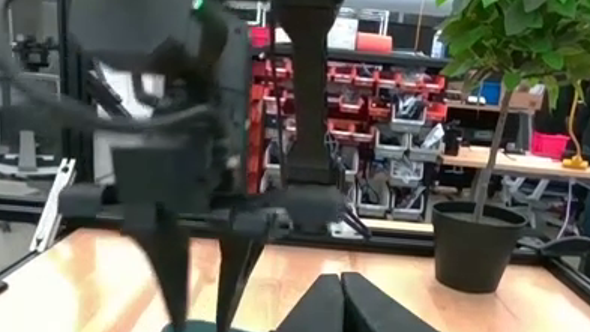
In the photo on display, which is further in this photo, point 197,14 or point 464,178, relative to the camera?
point 464,178

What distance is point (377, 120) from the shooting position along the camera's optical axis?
7.136 feet

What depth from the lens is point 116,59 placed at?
236 mm

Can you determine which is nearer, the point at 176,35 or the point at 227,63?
the point at 176,35

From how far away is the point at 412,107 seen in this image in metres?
2.156

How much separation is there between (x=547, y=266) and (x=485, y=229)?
8.16 inches

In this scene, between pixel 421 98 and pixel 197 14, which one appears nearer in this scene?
pixel 197 14

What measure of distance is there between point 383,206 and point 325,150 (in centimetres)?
171.1

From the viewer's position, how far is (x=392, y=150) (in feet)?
7.067

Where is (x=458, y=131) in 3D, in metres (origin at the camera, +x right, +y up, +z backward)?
(0.780, 0.161, -2.351)

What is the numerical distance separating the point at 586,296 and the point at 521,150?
206.5 cm

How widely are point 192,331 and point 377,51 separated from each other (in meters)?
1.939

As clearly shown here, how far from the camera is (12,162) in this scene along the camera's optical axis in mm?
2919

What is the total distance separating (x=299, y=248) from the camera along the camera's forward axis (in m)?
0.719

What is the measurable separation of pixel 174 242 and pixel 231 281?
0.043m

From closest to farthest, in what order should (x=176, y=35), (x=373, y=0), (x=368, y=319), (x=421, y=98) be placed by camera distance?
(x=368, y=319) < (x=176, y=35) < (x=421, y=98) < (x=373, y=0)

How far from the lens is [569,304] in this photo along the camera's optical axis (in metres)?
0.598

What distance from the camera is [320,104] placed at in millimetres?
613

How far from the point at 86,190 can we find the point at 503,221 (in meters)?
0.546

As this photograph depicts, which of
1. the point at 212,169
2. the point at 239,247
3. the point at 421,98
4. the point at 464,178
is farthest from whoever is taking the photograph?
the point at 464,178

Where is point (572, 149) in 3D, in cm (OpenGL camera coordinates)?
(139.3, 8.0, -245.6)

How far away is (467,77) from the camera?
0.598 m

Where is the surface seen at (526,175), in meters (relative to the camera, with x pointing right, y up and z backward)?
(1.007, -0.041, -2.127)
